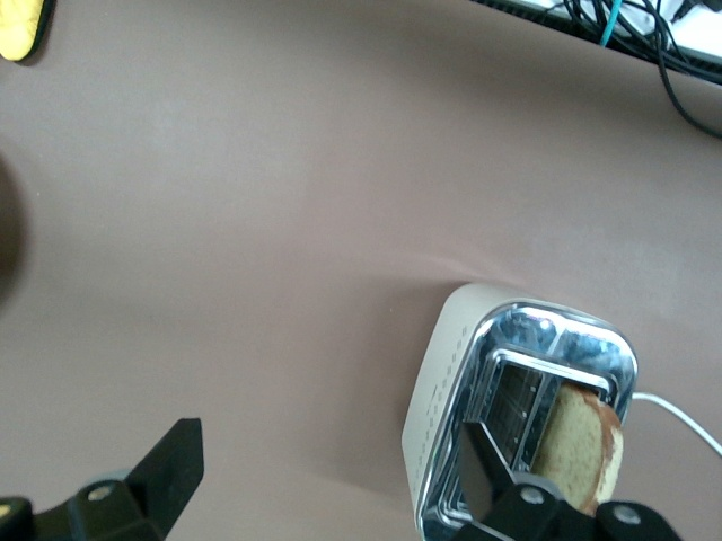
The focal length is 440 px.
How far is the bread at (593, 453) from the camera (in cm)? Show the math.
True size ≈ 6.5 cm
Edges: (544, 436), (621, 463)
Size in the image = √((621 - 544)² + (463 - 436)²) = 82 px
Depth = focal length × true size / size in the image = 440 × 6.5 / 82 = 34.9 cm
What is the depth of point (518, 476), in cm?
37.4
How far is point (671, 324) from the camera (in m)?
0.552
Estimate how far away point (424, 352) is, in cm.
55.4
